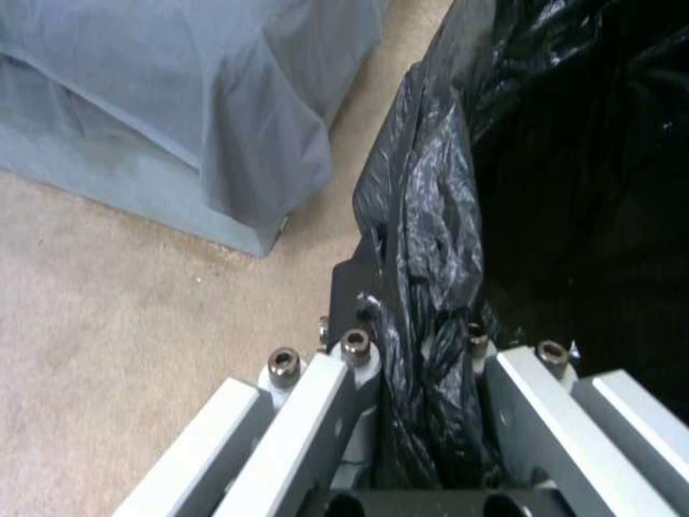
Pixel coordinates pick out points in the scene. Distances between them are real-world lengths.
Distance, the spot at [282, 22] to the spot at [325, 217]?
About 25.4 cm.
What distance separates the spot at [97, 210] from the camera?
66.4 cm.
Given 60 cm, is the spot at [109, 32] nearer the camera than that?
yes
